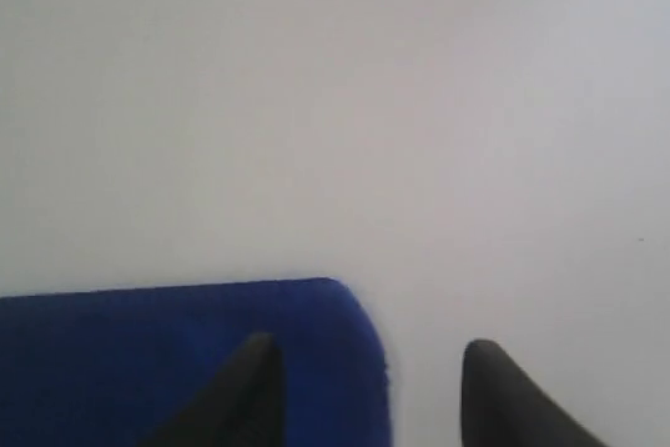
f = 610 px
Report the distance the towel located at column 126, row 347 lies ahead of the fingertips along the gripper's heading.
Something like 2.2 inches.
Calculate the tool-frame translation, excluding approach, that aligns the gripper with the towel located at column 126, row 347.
You'd move 2.8 inches left and 1.0 inches down.
